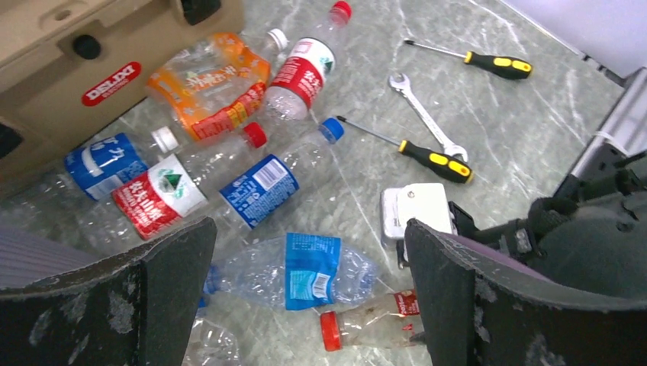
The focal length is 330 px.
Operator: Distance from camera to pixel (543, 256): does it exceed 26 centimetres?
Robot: nope
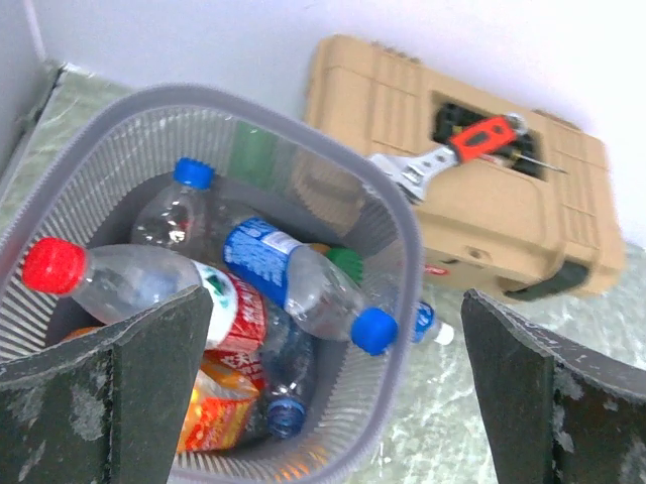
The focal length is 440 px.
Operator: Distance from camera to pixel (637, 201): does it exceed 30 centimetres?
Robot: yep
